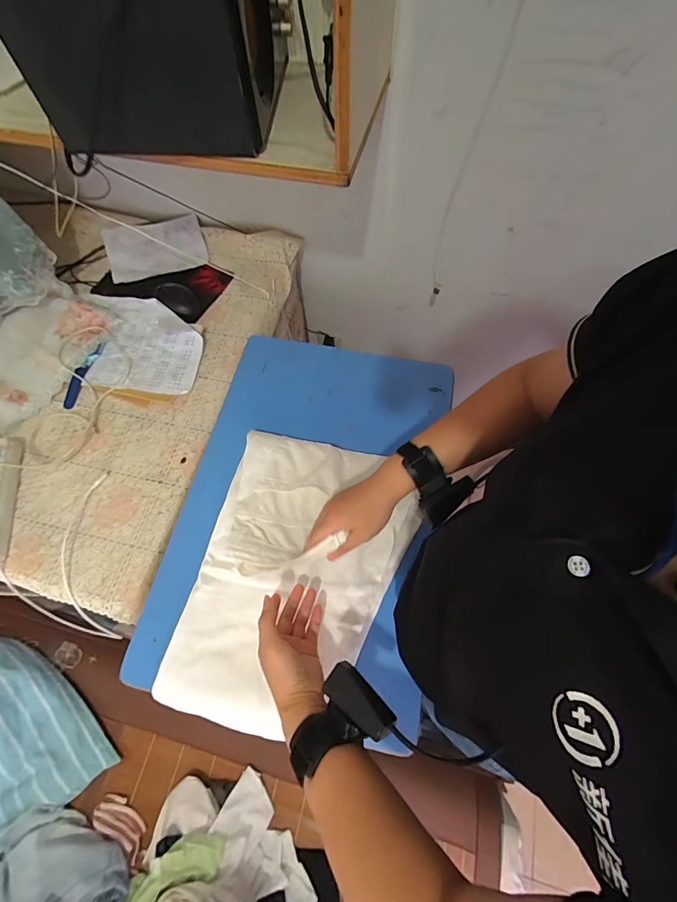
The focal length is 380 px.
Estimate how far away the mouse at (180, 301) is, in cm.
78.2
